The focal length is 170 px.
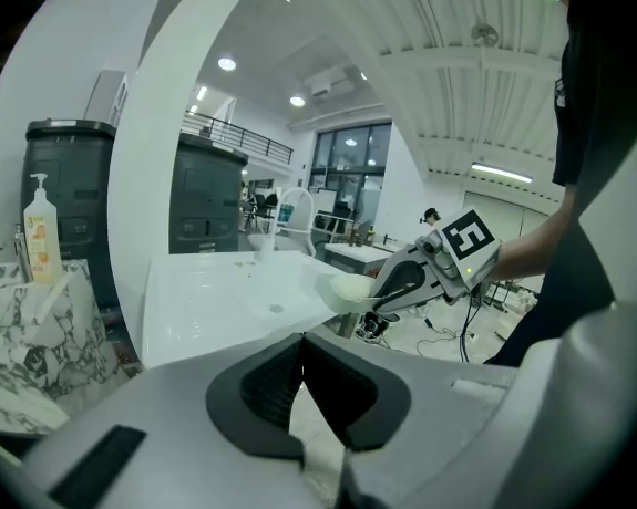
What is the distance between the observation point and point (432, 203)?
413.3 cm

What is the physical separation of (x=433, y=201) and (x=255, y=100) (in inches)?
274.43

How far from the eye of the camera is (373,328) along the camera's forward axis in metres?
1.488

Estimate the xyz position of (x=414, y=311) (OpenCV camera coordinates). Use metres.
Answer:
(1.402, 0.833, 2.225)

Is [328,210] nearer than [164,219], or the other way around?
[164,219]

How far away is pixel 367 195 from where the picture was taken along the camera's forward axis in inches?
219.18

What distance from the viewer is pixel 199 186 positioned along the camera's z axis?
2.378 ft

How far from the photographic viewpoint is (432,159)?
335.2 cm

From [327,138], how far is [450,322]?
743.2 cm

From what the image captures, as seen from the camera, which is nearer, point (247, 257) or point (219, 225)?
point (247, 257)

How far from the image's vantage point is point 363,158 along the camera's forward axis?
5.467 meters

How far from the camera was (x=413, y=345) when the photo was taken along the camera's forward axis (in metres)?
1.506

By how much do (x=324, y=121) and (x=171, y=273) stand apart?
7.664 m

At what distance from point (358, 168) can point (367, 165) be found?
357mm

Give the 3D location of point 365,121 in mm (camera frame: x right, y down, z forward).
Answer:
(1731, -4682, 4853)

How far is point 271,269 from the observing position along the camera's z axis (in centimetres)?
72.3

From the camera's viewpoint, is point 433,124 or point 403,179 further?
point 403,179

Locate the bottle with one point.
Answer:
(40, 234)
